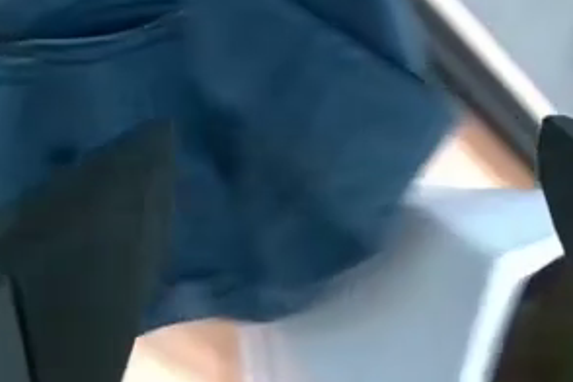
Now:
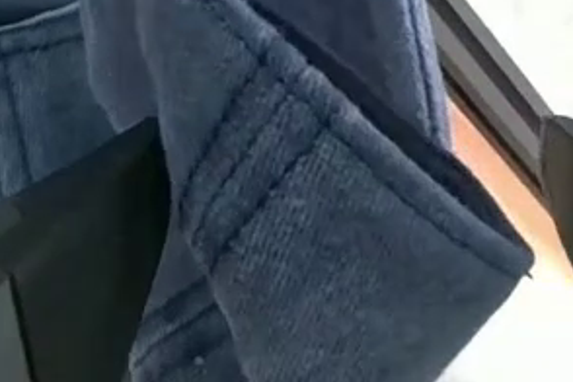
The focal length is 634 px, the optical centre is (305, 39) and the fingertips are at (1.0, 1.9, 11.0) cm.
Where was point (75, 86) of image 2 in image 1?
[183, 64]
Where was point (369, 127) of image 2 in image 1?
[362, 58]
